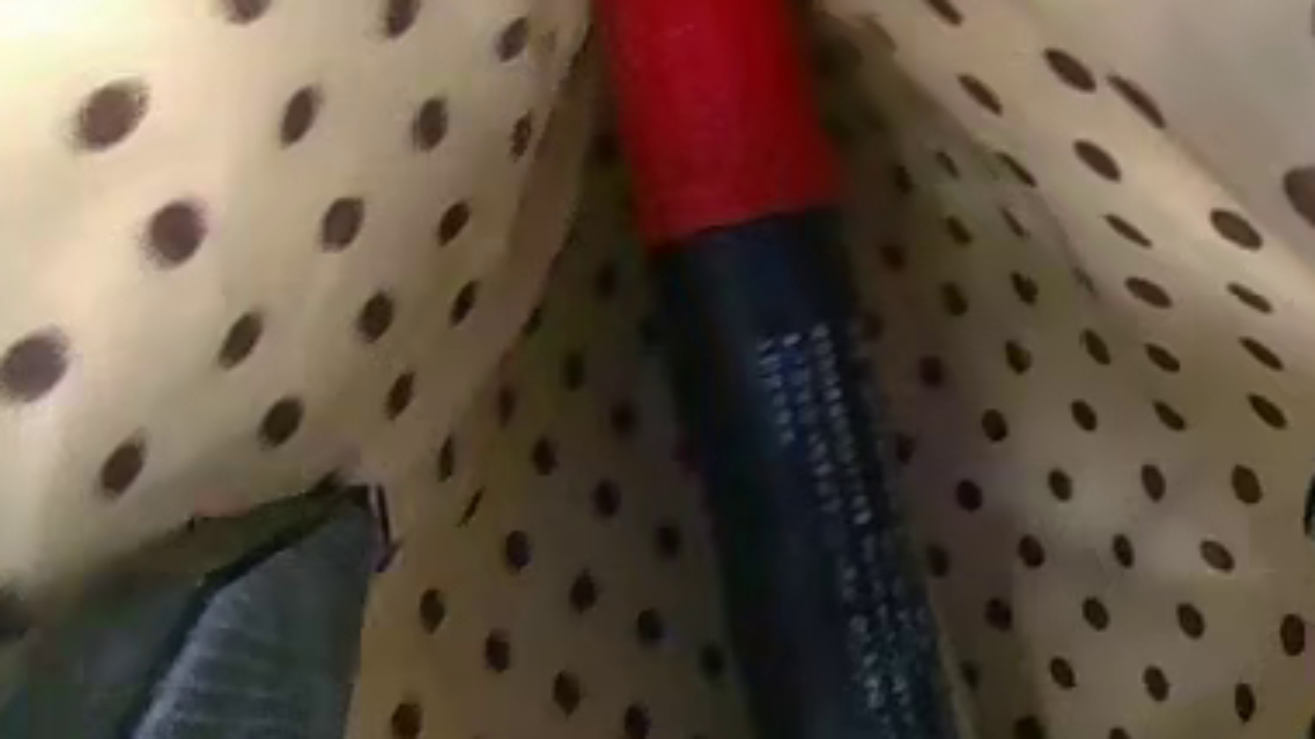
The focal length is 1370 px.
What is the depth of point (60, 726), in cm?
6.5
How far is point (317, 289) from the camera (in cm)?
9.4
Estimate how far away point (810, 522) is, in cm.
12.2
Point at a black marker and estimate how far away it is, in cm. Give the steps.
Position in the image: (824, 619)
Opposite edges: (722, 576), (897, 536)
Size in the image = √((897 - 722)² + (576 - 536)²) = 180 px
True size ≈ 1.6 cm
Depth = focal length × true size / size in the image = 1370 × 1.6 / 180 = 12.2 cm
